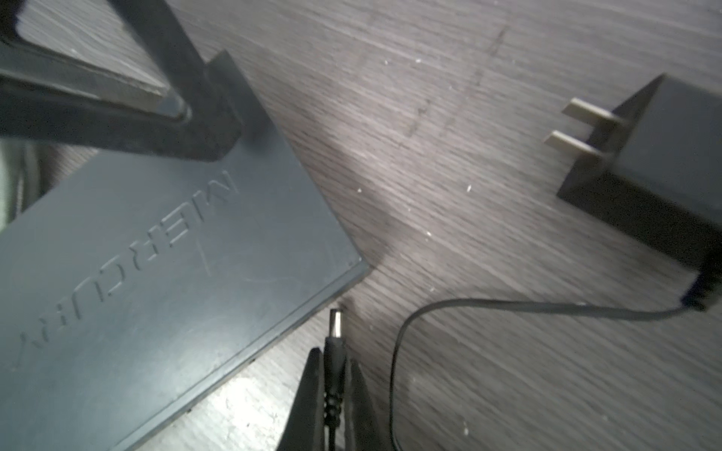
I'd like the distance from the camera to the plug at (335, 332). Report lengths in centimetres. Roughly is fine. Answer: Somewhere near 9 cm.
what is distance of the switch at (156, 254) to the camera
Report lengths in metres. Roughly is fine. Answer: Estimated at 0.09 m.
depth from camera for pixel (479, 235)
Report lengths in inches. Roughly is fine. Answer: About 4 in.
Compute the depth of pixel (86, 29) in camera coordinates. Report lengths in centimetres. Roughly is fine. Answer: Roughly 16 cm from the viewpoint.
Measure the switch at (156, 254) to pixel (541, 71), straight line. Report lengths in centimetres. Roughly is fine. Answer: 17 cm or so.
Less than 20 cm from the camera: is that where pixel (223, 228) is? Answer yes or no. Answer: Yes.
